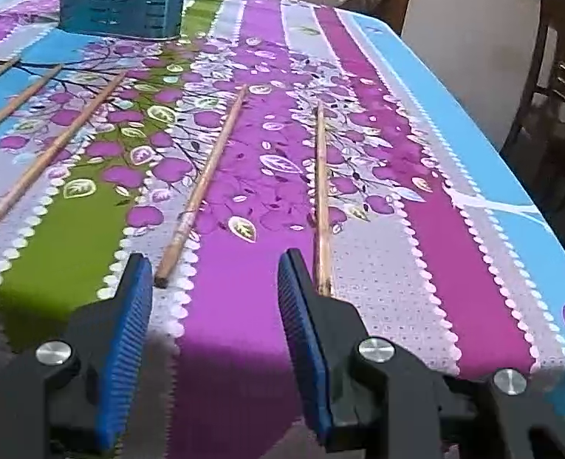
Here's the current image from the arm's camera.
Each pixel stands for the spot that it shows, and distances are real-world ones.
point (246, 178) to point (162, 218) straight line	64 mm
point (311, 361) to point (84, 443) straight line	44 mm
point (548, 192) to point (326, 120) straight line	1750 mm
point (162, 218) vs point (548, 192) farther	Point (548, 192)
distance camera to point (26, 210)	205 mm
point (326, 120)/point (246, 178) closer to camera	Point (246, 178)
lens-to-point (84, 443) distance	64 mm
